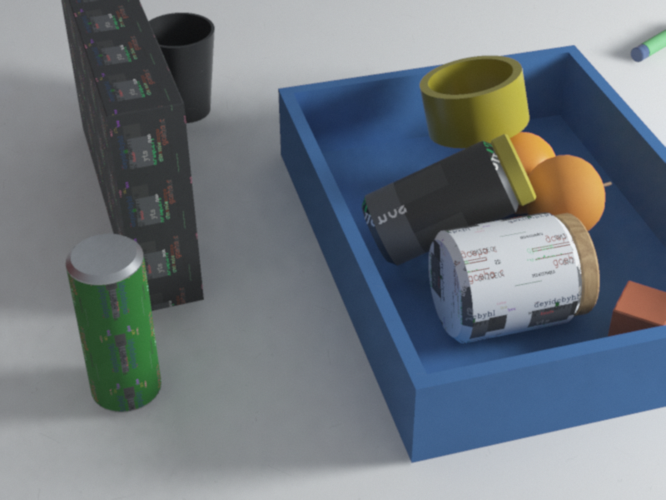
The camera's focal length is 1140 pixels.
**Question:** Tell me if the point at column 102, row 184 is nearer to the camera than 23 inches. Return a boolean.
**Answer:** false

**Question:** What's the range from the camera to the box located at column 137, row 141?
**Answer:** 32.7 inches

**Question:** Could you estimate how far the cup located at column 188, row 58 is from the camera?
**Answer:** 43.2 inches

